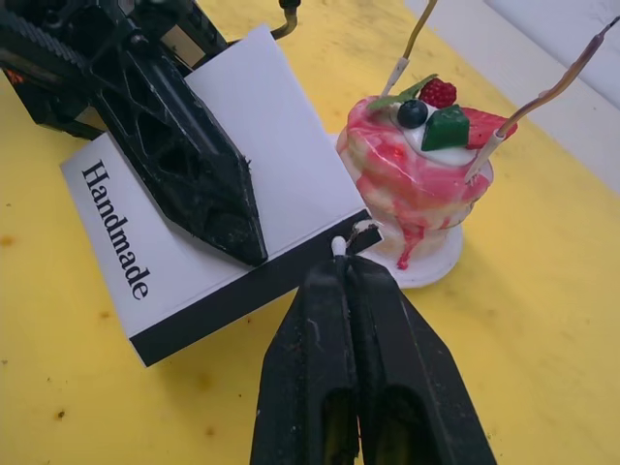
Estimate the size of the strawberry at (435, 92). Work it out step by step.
Actual span ≈ 1.7 cm
Edges: (424, 87), (455, 100)
Span in pixels = √((455 − 424)² + (100 − 87)²) = 34 px
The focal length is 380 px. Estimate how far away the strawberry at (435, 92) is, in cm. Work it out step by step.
Depth = focal length × actual span ÷ span in pixels = 380 × 1.7 ÷ 34 = 19.0 cm
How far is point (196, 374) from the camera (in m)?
0.159
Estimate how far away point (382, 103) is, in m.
0.192
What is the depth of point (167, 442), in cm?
14.2
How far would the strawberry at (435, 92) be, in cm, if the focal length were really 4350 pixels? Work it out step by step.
Depth = focal length × actual span ÷ span in pixels = 4350 × 1.7 ÷ 34 = 217.5 cm
